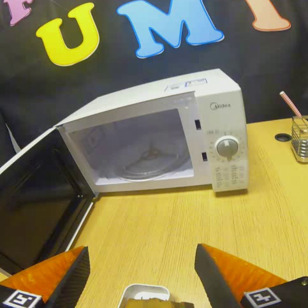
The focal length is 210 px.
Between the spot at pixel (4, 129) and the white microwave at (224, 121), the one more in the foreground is the white microwave at (224, 121).
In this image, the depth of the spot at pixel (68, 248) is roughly 0.369 m.
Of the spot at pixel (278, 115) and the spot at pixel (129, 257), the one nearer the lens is the spot at pixel (129, 257).
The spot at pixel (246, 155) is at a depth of 0.350 m.
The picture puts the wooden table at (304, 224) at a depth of 0.277 m.
